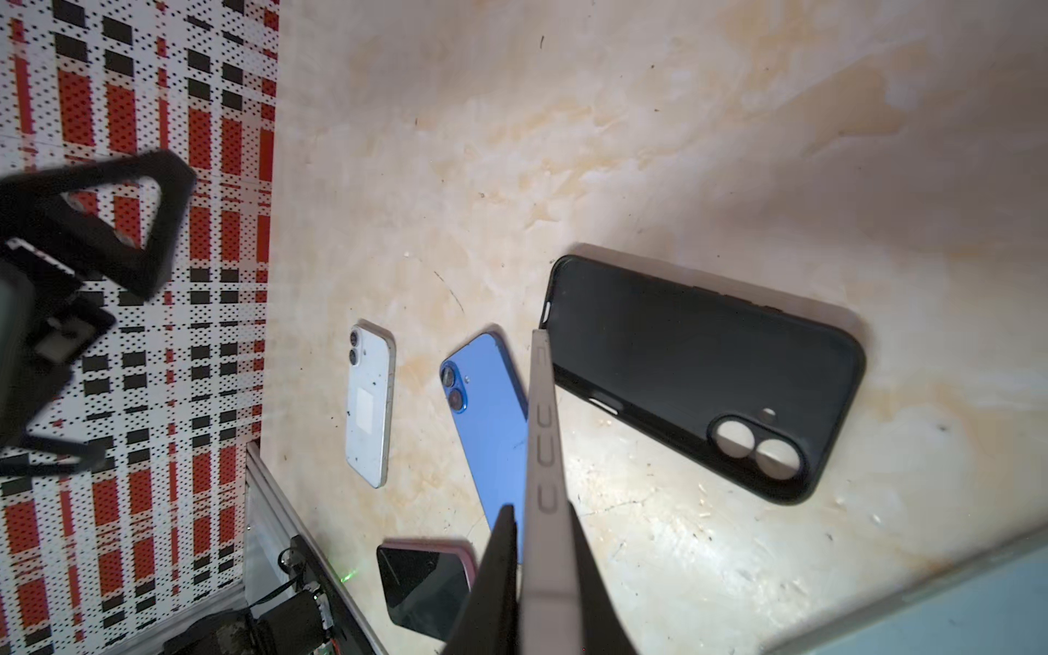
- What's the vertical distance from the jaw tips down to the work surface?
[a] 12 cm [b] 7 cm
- [a]
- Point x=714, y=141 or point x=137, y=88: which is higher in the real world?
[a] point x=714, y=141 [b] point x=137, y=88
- [b]
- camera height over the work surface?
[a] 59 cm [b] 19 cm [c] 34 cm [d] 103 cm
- [b]
